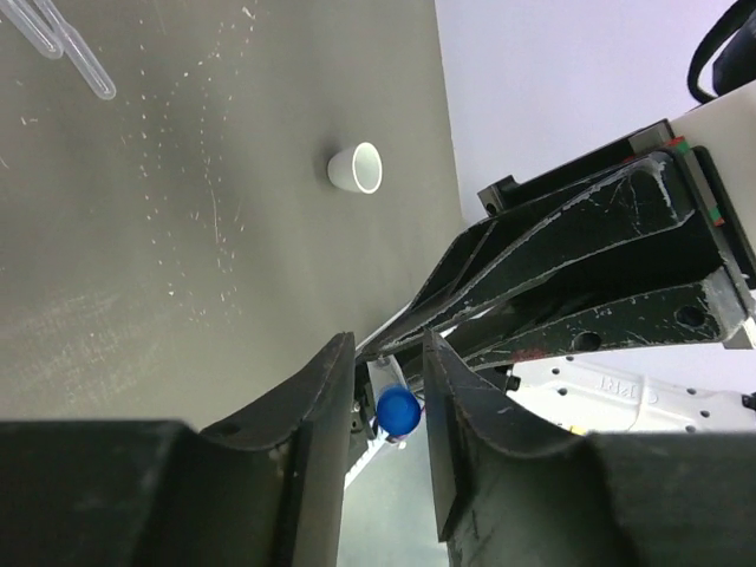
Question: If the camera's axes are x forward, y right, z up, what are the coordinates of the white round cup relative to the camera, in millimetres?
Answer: (430, -26, 108)

